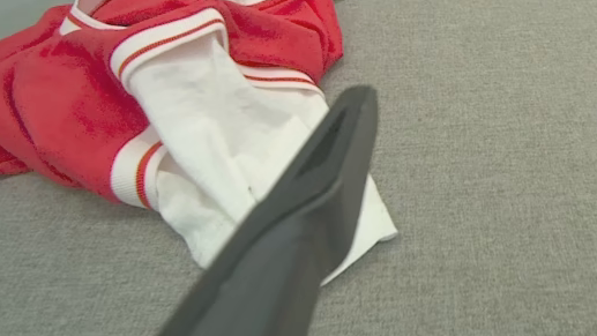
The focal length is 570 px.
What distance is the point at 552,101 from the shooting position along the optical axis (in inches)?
11.12

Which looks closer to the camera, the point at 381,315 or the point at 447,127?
the point at 381,315

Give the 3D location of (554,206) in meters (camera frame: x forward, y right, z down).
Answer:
(0.236, 0.110, 0.019)

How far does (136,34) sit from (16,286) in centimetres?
11.1

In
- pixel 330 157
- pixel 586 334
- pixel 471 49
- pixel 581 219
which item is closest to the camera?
pixel 330 157

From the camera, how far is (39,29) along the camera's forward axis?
15.86 inches

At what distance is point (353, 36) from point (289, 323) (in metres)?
0.307

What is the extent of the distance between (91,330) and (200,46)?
0.386 ft

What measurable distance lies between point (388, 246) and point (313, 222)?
165 mm

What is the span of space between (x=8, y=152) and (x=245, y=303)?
0.901 feet

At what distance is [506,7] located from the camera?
0.369 metres

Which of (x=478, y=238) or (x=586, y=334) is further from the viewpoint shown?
(x=478, y=238)

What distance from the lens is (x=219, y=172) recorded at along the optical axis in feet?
0.832

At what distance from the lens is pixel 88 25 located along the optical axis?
0.347 metres

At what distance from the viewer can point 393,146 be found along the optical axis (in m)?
0.282

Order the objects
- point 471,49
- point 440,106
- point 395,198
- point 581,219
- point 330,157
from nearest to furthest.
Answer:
1. point 330,157
2. point 581,219
3. point 395,198
4. point 440,106
5. point 471,49

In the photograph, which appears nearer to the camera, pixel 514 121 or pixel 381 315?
pixel 381 315

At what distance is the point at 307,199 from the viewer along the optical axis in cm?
8.4

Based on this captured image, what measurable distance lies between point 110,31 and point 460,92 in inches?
6.88

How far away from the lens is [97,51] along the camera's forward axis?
0.965ft

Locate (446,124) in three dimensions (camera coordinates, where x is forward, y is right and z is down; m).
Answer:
(0.287, 0.074, -0.021)

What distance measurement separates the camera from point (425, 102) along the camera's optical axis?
0.302 metres

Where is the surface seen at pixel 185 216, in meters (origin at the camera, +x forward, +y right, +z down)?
(0.259, -0.044, 0.019)
